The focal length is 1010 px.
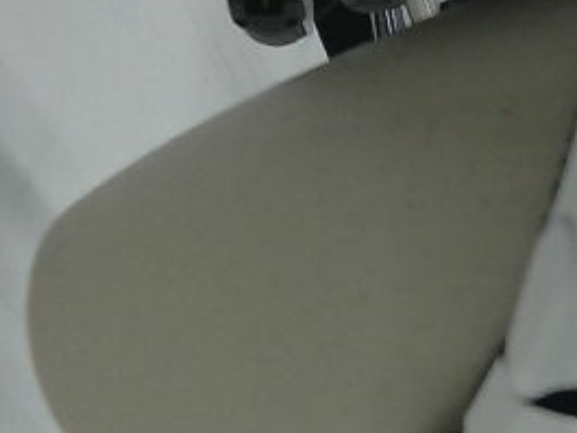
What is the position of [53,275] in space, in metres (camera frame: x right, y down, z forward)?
(-0.038, 0.009, 0.166)

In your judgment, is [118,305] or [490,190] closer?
[490,190]

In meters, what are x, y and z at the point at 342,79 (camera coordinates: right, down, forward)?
(0.008, -0.020, 0.145)

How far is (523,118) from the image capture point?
4.97 inches

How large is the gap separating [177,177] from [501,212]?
5.3 cm

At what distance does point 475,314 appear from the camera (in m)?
0.132

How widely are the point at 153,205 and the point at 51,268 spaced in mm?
23

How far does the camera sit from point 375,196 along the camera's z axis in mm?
135

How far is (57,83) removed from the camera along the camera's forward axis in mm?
391

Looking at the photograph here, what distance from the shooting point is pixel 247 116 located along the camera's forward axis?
155 mm

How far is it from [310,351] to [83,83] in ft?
0.946

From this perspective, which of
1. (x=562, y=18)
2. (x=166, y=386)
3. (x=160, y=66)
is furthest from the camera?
(x=160, y=66)

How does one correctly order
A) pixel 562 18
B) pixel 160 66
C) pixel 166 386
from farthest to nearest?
pixel 160 66 > pixel 166 386 > pixel 562 18

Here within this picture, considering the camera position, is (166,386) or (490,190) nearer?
(490,190)

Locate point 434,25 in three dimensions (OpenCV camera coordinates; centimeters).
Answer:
(2.1, -2.7, 14.3)

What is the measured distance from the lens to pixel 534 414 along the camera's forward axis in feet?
0.367

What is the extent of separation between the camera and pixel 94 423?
16.3cm

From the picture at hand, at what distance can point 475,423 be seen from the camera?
124 millimetres

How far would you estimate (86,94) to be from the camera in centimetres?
40.7

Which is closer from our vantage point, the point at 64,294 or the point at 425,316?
the point at 425,316

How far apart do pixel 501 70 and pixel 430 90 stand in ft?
0.034
